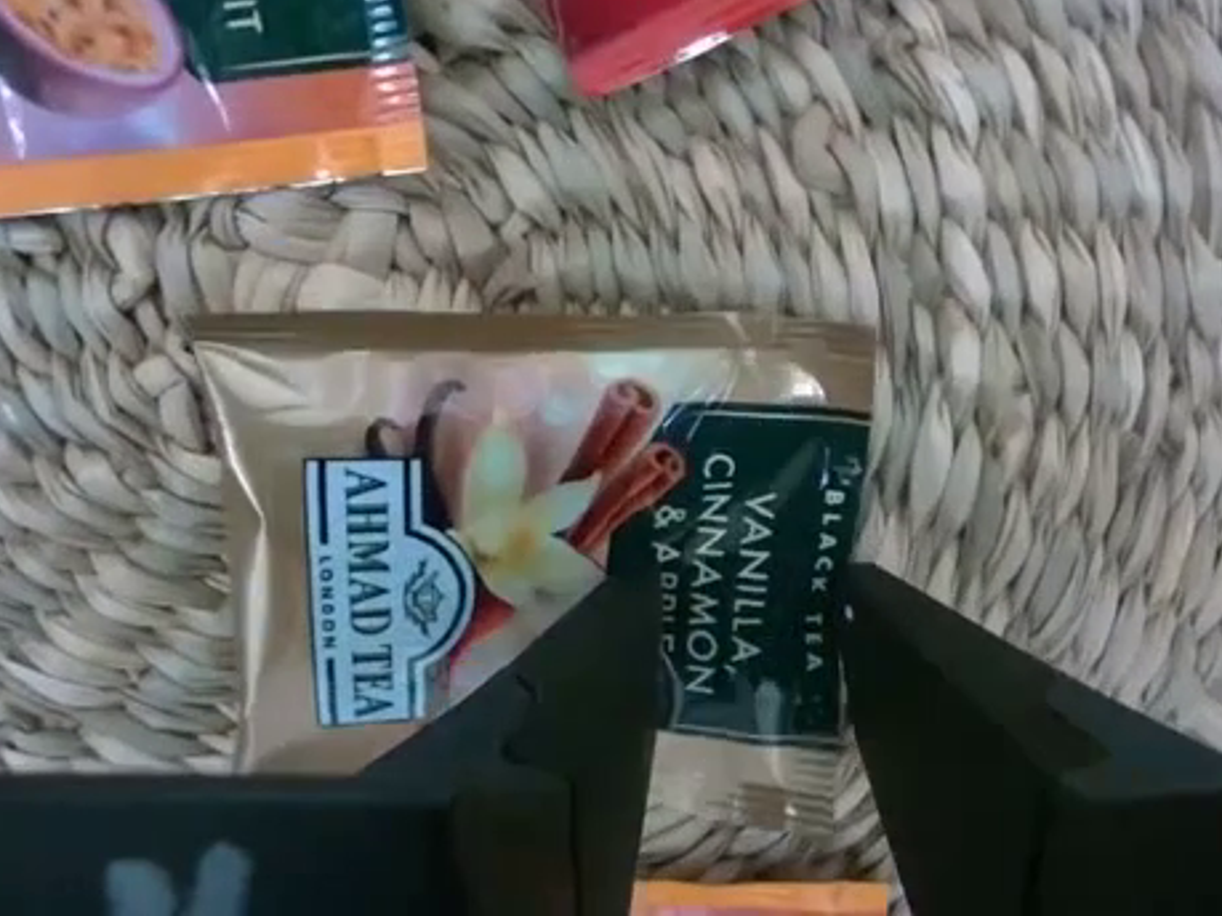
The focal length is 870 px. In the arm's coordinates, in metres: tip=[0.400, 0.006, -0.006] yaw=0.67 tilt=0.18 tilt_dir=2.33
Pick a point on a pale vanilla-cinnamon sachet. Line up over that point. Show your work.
Pale vanilla-cinnamon sachet: pixel (520, 536)
Spot straight below the gripper: (750, 586)
Error right in the image ≈ -0.027 m
Error up in the image ≈ 0.010 m
Image right, in the arm's axes = (cos(yaw), sin(yaw)) = (cos(0.67), sin(0.67)) = (0.784, 0.621)
Image up, in the arm's axes = (-sin(yaw), cos(yaw)) = (-0.621, 0.784)
Move = error right × image right + error up × image up = -0.027 × (0.784, 0.621) + 0.010 × (-0.621, 0.784) = (-0.027, -0.009) m
Goal = tip + move = (0.400, 0.006) + (-0.027, -0.009) = (0.373, -0.003) m
Length of the move = √((-0.027)² + (-0.009)²) = 0.028 m
Lined up to begin with (within 0.02 m)? 0.028 ≥ 0.02, so no
